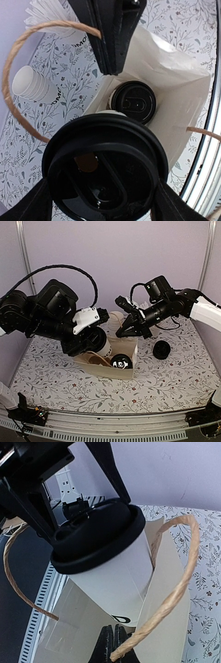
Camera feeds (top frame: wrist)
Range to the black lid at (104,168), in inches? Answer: 3.4
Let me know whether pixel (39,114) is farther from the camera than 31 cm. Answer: yep
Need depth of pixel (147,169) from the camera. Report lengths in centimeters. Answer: 8.0
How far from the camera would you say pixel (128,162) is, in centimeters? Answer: 8.2
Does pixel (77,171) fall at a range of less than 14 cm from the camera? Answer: yep
